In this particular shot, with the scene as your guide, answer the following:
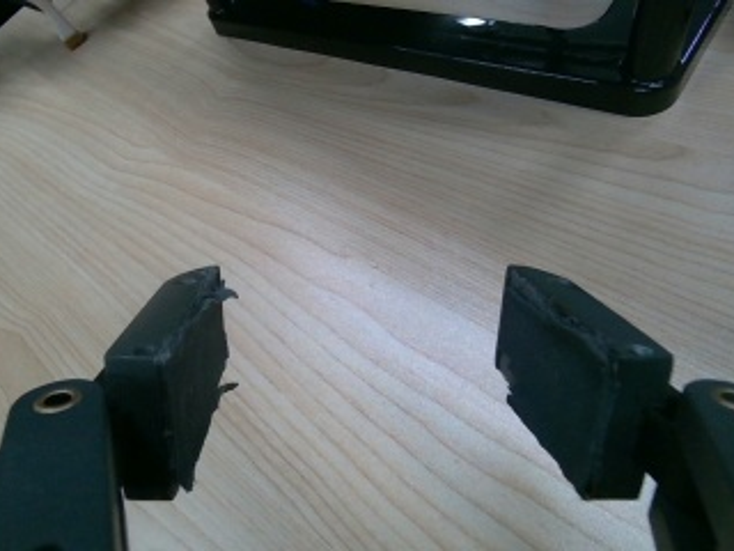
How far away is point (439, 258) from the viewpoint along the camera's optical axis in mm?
193

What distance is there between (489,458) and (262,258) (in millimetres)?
121

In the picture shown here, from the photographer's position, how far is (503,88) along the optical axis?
0.225 meters

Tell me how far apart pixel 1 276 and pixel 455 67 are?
0.265m

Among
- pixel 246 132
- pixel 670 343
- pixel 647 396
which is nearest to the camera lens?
pixel 647 396

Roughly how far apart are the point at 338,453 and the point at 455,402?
0.042 metres

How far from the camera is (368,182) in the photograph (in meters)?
0.221

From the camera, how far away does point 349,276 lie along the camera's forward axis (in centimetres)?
20.0

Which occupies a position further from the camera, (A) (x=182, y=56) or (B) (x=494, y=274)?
(A) (x=182, y=56)

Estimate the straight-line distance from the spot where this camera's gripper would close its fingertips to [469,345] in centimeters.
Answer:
7.3

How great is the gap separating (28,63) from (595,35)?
41.5 centimetres

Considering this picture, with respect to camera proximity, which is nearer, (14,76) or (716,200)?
(716,200)

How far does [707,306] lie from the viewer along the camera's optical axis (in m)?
0.161

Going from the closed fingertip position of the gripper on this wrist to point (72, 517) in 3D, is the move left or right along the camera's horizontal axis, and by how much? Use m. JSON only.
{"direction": "left", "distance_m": 0.028}

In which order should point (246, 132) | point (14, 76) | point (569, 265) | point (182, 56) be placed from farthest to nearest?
point (14, 76) > point (182, 56) > point (246, 132) > point (569, 265)

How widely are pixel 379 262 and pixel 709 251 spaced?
0.109 meters

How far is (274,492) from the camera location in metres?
0.166

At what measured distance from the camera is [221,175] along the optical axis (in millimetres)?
250

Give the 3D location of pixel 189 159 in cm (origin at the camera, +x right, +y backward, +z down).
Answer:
(-9.7, -26.4, -6.3)

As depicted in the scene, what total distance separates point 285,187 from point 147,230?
7.6cm

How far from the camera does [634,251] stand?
17.5cm

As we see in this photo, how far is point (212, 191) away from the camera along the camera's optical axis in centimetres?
24.6

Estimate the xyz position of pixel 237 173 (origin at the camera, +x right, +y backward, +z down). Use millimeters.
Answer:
(-66, -248, -52)

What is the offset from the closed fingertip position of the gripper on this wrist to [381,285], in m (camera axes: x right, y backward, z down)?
(0.007, -0.081, -0.002)

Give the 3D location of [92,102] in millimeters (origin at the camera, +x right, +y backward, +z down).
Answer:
(-187, -323, -118)

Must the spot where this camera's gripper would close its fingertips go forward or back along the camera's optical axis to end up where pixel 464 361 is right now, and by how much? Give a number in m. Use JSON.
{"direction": "forward", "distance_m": 0.059}

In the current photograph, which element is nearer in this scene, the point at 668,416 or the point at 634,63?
the point at 668,416
